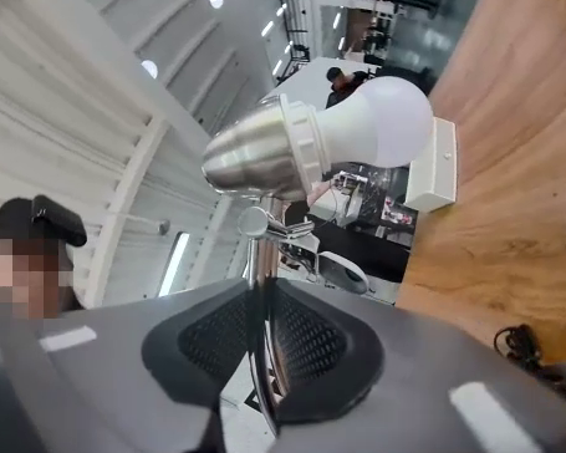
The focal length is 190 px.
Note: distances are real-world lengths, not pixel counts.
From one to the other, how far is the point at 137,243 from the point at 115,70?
73.99 inches

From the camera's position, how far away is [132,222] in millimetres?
1791

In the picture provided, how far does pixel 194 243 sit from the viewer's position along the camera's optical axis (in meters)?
3.18

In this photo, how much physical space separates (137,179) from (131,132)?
481mm

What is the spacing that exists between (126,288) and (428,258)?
2944 mm

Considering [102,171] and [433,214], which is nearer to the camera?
[433,214]

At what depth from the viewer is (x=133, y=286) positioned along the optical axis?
212.3 centimetres

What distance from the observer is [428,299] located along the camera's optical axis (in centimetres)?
41.0

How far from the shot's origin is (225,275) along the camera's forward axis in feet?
16.29

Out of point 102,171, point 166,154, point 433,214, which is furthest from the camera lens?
point 166,154

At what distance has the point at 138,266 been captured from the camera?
211.1 cm

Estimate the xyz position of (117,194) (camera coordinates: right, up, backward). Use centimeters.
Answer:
(-160.9, 23.6, -144.2)

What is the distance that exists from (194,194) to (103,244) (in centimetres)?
148.9

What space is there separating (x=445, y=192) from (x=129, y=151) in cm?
227.1

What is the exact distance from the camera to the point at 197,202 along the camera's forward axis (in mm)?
2792

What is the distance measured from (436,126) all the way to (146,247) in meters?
2.84

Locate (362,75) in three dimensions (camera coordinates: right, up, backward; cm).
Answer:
(102.7, 180.5, -175.1)

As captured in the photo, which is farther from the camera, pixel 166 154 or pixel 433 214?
pixel 166 154

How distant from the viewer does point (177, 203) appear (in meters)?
2.38

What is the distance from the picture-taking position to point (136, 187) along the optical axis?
1487mm

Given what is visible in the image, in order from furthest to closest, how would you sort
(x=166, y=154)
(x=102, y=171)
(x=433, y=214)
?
(x=166, y=154), (x=102, y=171), (x=433, y=214)

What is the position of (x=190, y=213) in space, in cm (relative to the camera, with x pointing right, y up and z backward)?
(-143.8, 16.8, -275.8)
